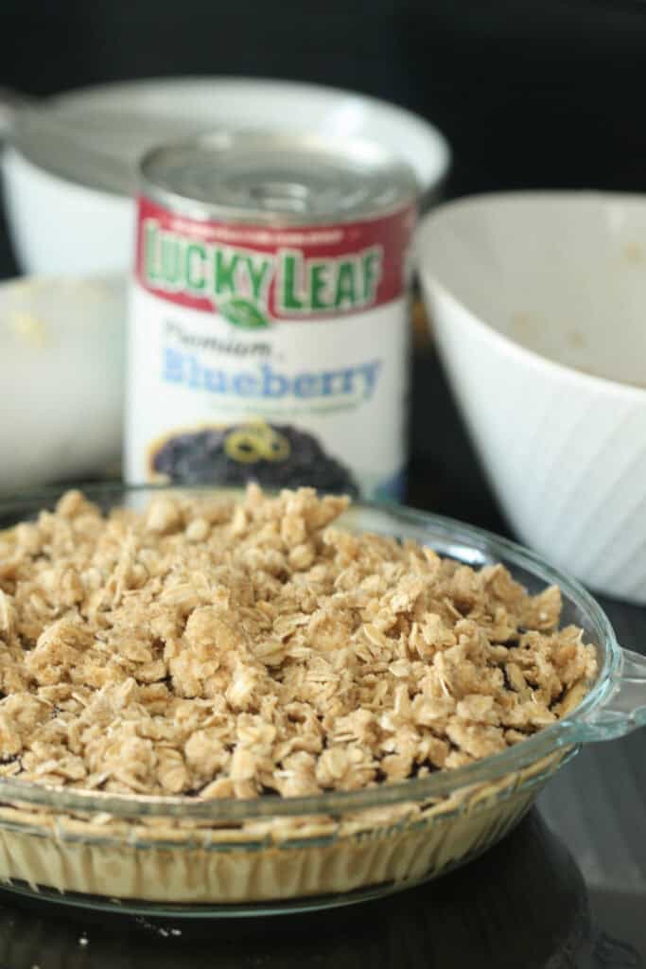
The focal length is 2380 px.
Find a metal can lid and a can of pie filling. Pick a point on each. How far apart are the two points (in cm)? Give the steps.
Metal can lid: at (278, 177), depth ≈ 73.6 cm
Can of pie filling: at (270, 315), depth ≈ 71.1 cm
Offset in the image plane ≈ 4.4 cm
Depth offset = 73.6 − 71.1 = 2.5 cm
Total distance = √(offset in the image plane² + depth offset²) = √(4.4² + 2.5²) = 5.1 cm
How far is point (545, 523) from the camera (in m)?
0.729
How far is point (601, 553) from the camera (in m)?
0.717
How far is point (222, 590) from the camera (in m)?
0.602
